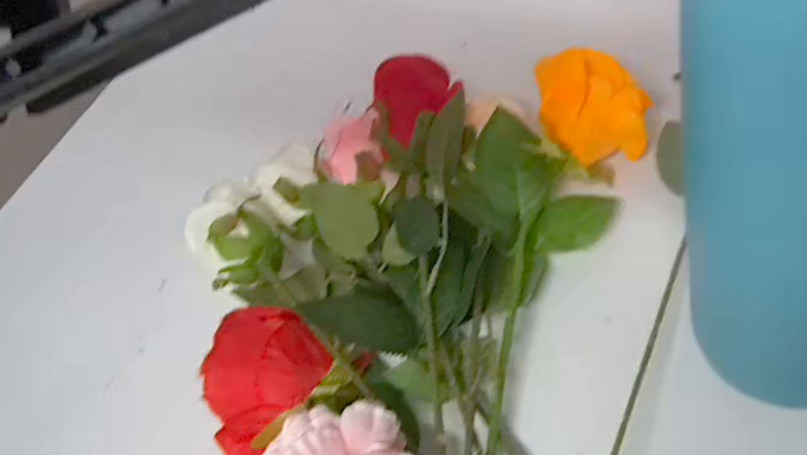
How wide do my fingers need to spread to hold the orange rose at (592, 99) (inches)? 2.4 inches
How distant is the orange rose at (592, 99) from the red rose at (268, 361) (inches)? 8.4 inches
